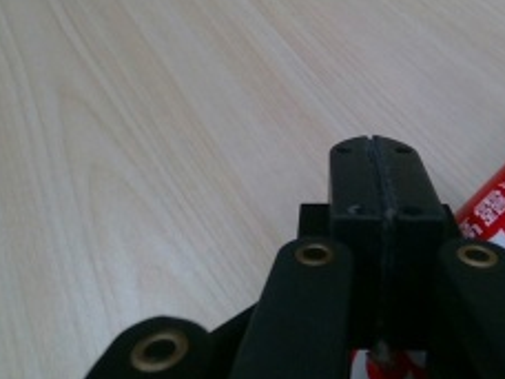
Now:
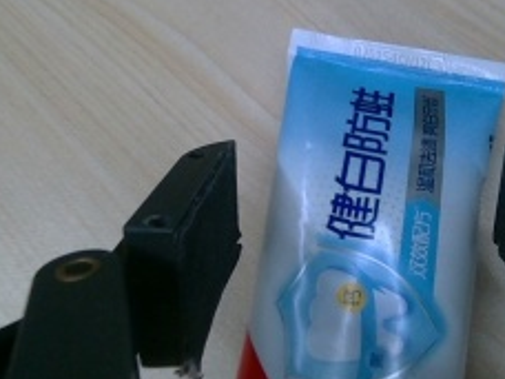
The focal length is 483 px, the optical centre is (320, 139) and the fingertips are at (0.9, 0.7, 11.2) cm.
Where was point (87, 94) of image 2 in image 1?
out of view
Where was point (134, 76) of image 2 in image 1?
out of view
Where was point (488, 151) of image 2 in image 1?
out of view
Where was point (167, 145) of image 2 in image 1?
[486, 21]
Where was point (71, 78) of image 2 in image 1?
out of view
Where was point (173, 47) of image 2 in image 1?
out of view
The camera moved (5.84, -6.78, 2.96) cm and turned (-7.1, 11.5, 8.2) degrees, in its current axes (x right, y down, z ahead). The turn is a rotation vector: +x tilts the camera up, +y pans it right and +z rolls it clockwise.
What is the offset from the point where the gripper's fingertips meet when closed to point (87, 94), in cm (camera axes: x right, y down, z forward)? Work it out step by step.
In image 1: out of view, so can't triangulate
Depth ≈ 14.3 cm
Right of the camera = (x - centre x) · depth / focal length = (87 - 320) · 14.3 / 483 = -6.9 cm
Down from the camera = (y - centre y) · depth / focal length = (94 - 139) · 14.3 / 483 = -1.3 cm
From the fingertips = (right, down, depth) - fingertips = (-6.9, -1.3, 14.3) - (0.9, 0.7, 11.2) = (-7.8, -2.0, 3.1) cm
Between the fingers? no
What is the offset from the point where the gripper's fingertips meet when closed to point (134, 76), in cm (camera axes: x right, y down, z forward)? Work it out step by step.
In image 1: out of view, so can't triangulate
Depth ≈ 14.5 cm
Right of the camera = (x - centre x) · depth / focal length = (134 - 320) · 14.5 / 483 = -5.6 cm
Down from the camera = (y - centre y) · depth / focal length = (76 - 139) · 14.5 / 483 = -1.9 cm
From the fingertips = (right, down, depth) - fingertips = (-5.6, -1.9, 14.5) - (0.9, 0.7, 11.2) = (-6.5, -2.6, 3.3) cm
Between the fingers? no
